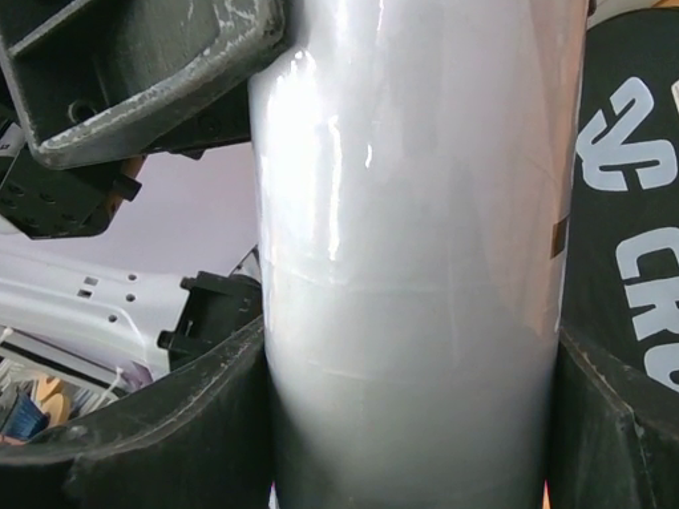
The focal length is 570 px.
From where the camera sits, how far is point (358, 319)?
3.67 inches

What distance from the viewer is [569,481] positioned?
0.339 feet

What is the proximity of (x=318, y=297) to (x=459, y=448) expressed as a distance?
0.04 metres

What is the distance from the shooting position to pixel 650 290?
13.01 inches

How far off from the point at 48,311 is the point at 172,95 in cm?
37.4

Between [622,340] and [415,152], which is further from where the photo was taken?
[622,340]

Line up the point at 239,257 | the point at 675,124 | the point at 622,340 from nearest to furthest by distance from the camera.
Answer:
the point at 622,340 → the point at 675,124 → the point at 239,257

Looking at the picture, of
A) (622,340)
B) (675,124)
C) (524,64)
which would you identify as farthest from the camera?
(675,124)

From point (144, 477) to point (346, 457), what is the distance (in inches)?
1.54

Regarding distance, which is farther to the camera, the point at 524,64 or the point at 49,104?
the point at 49,104

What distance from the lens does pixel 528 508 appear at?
10.9 centimetres

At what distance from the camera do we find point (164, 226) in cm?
73.0

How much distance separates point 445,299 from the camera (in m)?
0.09

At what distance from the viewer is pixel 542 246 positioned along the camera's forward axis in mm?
93

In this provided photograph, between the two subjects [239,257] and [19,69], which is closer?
[19,69]

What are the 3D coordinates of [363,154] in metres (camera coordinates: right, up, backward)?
(0.004, 0.015, -0.086)

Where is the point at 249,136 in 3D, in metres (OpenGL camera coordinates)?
(-0.025, 0.033, -0.165)

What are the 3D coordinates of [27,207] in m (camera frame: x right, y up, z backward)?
(-0.140, 0.021, -0.278)

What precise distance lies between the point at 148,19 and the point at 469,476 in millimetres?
96

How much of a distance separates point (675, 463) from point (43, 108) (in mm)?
132

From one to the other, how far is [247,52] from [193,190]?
661 millimetres

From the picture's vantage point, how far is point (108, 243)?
0.72 meters

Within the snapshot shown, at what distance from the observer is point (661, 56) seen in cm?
41.0
